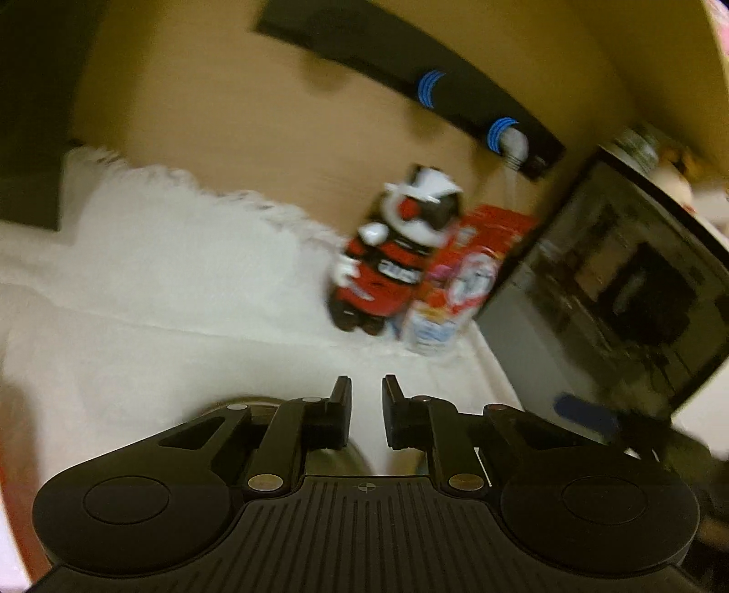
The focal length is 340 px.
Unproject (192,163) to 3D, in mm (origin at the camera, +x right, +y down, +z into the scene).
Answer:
(-220, -175, 367)

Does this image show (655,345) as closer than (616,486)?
No

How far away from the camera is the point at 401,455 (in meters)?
0.368

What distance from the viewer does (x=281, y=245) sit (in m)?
0.448

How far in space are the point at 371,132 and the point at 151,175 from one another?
0.286 m

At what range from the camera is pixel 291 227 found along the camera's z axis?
18.06 inches

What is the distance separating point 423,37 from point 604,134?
1.285 ft

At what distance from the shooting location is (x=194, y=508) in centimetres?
4.9

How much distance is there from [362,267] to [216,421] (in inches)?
13.61

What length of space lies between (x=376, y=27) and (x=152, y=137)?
293 millimetres

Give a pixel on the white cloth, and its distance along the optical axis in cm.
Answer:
[160,283], 33.8 cm

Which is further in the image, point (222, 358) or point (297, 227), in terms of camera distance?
point (297, 227)

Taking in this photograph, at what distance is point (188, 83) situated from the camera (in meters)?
0.298

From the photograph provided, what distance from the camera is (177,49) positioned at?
0.864ft

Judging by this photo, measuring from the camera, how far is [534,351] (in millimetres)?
501

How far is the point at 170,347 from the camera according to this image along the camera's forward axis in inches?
12.47

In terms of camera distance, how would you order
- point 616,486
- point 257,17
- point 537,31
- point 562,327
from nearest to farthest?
point 616,486 → point 257,17 → point 537,31 → point 562,327

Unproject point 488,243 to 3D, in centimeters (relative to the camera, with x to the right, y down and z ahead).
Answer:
(16.8, -8.4, 45.5)

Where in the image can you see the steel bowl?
(237,402)
